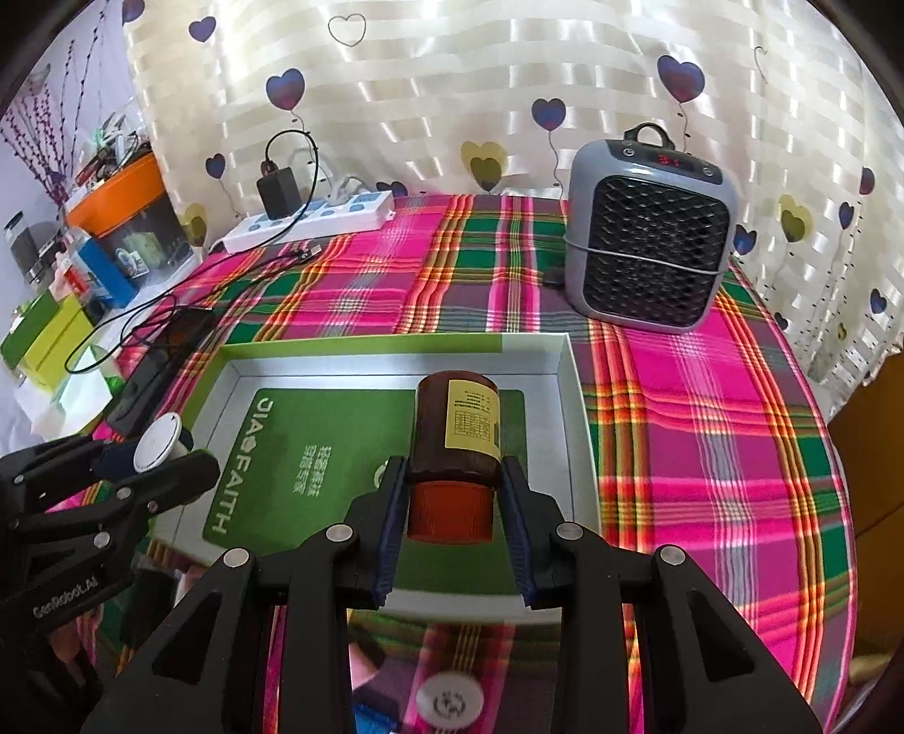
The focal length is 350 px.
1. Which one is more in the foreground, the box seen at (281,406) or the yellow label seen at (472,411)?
The yellow label.
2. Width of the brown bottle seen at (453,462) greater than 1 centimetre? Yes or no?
Yes.
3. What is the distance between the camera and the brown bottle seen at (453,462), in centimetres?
Roughly 10.2 centimetres.
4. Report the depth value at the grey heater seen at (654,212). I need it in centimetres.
Roughly 16.3 centimetres.
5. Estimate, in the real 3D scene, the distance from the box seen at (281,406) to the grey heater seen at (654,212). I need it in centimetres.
Roughly 26.9 centimetres.
